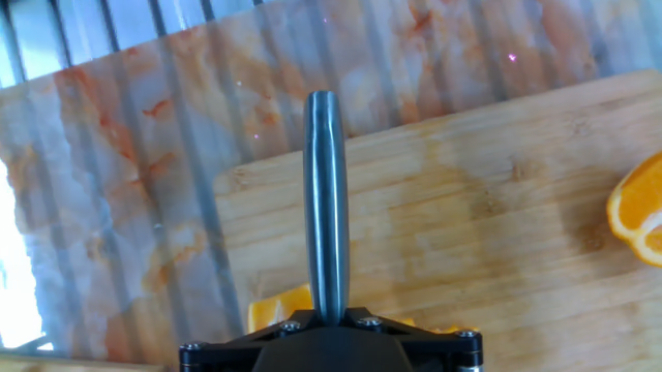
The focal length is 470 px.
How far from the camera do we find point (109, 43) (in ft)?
1.240

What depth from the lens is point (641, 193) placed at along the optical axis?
0.979ft

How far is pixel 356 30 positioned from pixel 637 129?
0.715 feet

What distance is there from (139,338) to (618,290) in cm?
36.0

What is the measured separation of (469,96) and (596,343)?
200mm

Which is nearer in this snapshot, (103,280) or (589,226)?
(589,226)

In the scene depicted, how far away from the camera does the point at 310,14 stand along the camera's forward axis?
36.6cm

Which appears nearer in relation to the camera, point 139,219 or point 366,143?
point 366,143

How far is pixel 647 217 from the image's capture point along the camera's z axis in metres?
0.298

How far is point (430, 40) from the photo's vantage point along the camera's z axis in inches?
14.19

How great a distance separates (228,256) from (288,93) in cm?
13.6

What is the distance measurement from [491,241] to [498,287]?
0.034 meters

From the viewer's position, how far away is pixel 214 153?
1.210ft

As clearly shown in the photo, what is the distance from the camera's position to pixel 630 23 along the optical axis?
13.83 inches

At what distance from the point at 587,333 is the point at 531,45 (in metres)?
0.215

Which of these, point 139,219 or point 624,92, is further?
point 139,219

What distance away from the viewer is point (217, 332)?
1.200 feet

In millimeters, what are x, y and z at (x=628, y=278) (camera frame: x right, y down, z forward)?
(208, 60, 332)

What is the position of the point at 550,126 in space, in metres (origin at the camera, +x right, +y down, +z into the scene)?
(0.156, -0.048, 0.338)

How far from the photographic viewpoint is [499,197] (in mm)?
339

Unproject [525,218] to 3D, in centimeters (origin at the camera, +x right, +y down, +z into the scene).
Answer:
(13.8, 1.8, 33.8)
